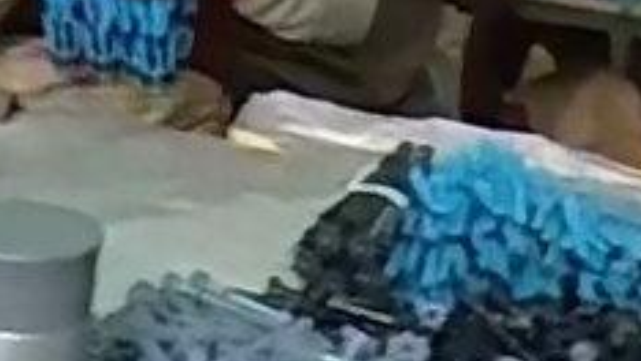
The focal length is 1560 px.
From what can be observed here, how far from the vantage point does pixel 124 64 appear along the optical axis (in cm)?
150.8

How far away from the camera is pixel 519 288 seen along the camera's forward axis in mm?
1057

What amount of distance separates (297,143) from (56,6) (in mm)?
265

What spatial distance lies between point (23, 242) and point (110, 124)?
80.2 centimetres

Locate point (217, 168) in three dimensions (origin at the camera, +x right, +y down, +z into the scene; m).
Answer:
(-0.093, -0.011, 1.414)

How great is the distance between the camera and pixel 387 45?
2137 millimetres

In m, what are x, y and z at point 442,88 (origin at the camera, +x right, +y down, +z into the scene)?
(0.170, -0.128, 2.199)

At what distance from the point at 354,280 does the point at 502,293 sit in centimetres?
10.6

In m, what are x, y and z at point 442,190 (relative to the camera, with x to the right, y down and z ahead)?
(0.095, 0.008, 1.228)

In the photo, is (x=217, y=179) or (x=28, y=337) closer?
(x=28, y=337)

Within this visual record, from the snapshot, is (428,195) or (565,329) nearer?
(565,329)

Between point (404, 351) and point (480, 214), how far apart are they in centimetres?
36.5

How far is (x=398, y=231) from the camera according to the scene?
1.136 meters

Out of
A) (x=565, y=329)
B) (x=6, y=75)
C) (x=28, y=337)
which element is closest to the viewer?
(x=28, y=337)

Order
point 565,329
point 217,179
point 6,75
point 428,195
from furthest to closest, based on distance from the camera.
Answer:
point 6,75 → point 217,179 → point 428,195 → point 565,329

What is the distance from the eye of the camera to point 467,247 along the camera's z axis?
1.113m

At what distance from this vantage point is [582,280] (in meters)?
1.073

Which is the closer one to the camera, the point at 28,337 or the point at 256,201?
the point at 28,337

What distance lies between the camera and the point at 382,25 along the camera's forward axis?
7.011 feet

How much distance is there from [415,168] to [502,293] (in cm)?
26.8

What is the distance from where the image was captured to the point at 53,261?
0.696 metres

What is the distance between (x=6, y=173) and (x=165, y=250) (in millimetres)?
268

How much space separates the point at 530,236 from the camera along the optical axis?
44.39 inches
